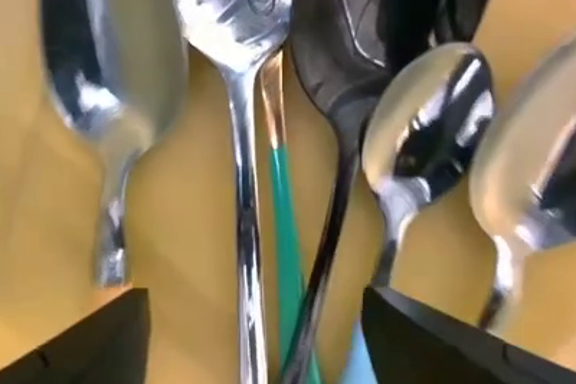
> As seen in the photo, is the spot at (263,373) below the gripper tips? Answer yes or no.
yes
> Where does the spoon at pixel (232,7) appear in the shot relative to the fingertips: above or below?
above
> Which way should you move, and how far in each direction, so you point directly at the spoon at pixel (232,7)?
0.8 cm to the left / 6.7 cm up
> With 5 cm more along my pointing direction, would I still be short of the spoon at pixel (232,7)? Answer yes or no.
no
